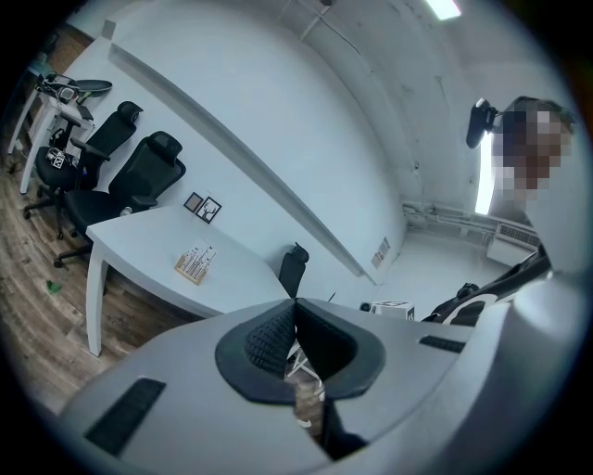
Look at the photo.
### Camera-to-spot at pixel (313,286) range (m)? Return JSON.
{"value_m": 1.78}

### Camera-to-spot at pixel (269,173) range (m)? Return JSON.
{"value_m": 1.16}

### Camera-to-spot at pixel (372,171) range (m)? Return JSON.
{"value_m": 1.60}

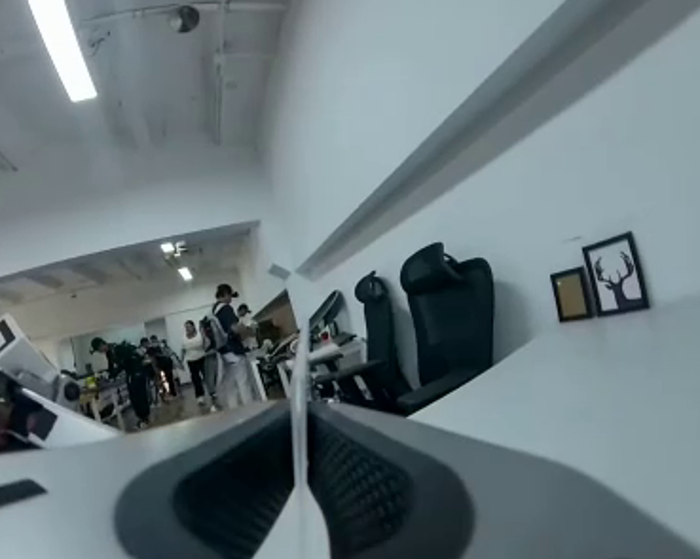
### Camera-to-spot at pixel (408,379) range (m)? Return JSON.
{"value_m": 1.59}

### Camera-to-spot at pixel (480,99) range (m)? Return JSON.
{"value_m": 0.71}

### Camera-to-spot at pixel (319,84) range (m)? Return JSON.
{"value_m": 1.35}

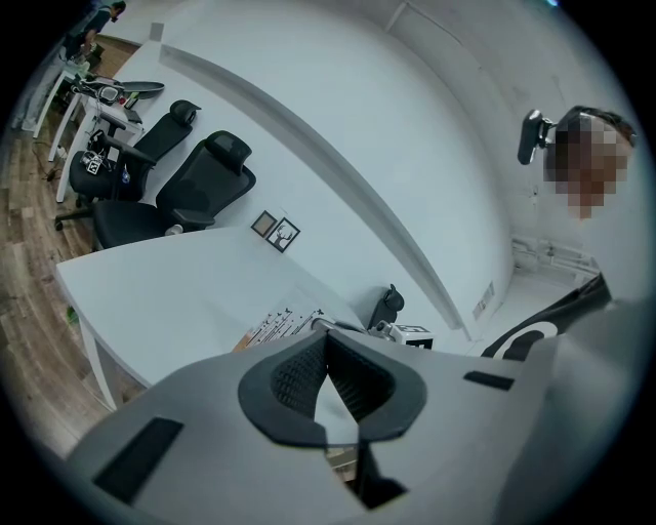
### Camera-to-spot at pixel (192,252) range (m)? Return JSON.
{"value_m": 0.30}

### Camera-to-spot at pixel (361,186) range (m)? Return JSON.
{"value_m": 0.95}

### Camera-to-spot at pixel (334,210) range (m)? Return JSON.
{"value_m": 1.01}

